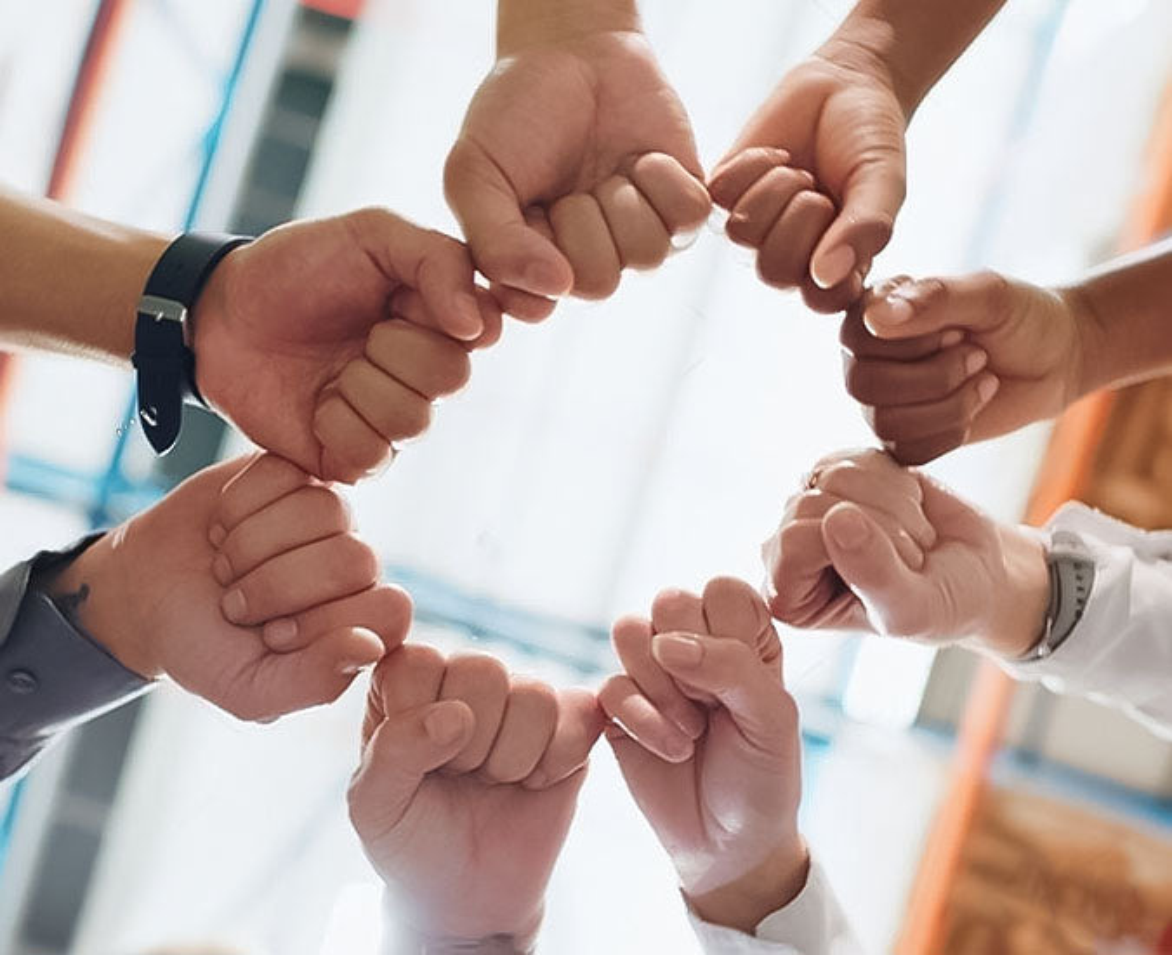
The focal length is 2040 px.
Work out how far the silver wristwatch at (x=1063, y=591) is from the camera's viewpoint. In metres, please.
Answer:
It's 0.884 m away.
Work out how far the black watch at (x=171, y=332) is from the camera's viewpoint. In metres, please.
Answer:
It's 0.784 m away.
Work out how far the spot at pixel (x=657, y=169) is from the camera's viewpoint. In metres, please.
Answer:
It's 0.763 m away.
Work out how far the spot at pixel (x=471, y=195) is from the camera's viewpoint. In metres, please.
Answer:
It's 0.755 m away.
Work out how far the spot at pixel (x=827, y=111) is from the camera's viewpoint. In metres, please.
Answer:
It's 0.806 m away.
